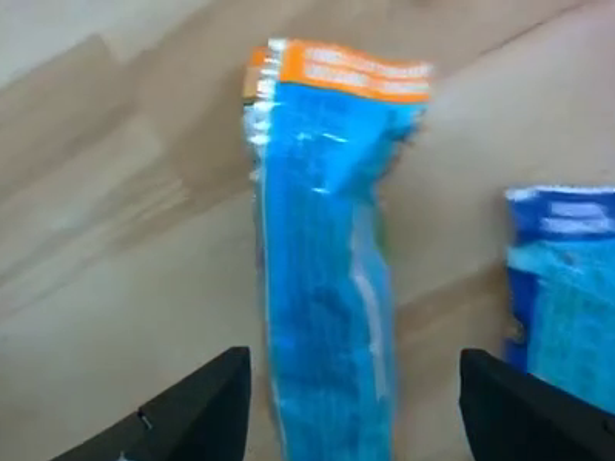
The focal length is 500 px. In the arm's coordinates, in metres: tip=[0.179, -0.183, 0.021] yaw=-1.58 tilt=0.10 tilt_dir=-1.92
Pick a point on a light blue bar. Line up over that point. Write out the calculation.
Light blue bar: at (329, 293)
Where the gripper would land: (355, 369)
Gap right in the image ≈ -0.006 m
Gap up in the image ≈ 0.020 m
Image right, in the arm's axes = (cos(yaw), sin(yaw)) = (cos(-1.58), sin(-1.58)) = (-0.009, -1.000)
Image up, in the arm's axes = (-sin(yaw), cos(yaw)) = (1.000, -0.009)
Move = gap right × image right + gap up × image up = -0.006 × (-0.009, -1.000) + 0.020 × (1.000, -0.009) = (0.020, 0.006) m
New position = tip + move = (0.179, -0.183) + (0.020, 0.006) = (0.199, -0.177) m
Distance to move = √(0.020² + 0.006²) = 0.021 m
Lined up to begin with (within 0.02 m)? 0.021 ≥ 0.02, so no
